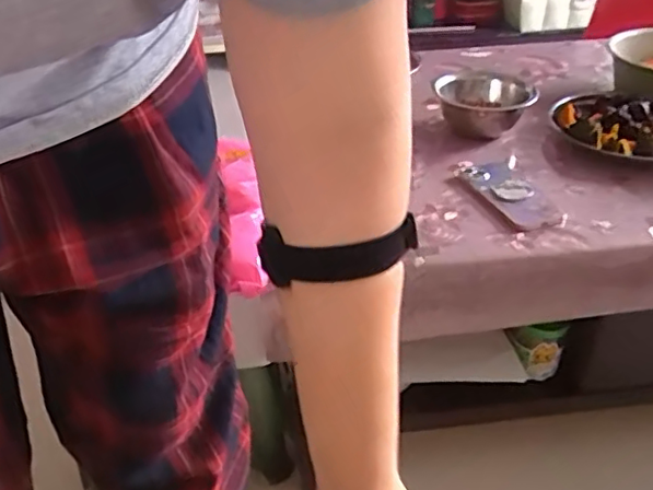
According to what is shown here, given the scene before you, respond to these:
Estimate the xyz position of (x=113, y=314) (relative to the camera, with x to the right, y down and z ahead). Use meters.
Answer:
(-0.161, 0.052, 0.488)

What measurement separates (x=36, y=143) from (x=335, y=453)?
0.264 m

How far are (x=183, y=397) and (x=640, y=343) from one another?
0.931 m

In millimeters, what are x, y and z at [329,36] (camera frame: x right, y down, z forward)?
(1, -93, 294)

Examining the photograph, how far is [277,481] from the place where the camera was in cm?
113.5

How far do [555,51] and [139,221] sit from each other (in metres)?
1.232

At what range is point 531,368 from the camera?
1062 mm

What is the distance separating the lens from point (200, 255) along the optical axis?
49.4cm

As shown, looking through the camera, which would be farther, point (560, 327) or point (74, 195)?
point (560, 327)

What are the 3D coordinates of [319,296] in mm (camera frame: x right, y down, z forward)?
(-4, 29, 360)

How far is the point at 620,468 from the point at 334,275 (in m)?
1.327

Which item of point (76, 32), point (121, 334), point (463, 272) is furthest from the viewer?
point (463, 272)

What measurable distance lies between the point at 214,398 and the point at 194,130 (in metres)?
0.288

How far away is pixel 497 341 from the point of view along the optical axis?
3.604 ft

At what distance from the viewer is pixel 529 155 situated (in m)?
1.129

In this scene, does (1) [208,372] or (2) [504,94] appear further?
(2) [504,94]

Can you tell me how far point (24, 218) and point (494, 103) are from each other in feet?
2.957

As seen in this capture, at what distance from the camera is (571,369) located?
1.179 metres

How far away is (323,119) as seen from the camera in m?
0.306

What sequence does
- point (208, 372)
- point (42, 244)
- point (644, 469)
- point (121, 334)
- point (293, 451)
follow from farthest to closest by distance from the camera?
point (644, 469)
point (293, 451)
point (208, 372)
point (121, 334)
point (42, 244)

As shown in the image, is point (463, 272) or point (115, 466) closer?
point (115, 466)

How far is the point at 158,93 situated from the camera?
0.448 meters

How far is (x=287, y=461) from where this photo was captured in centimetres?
114.2
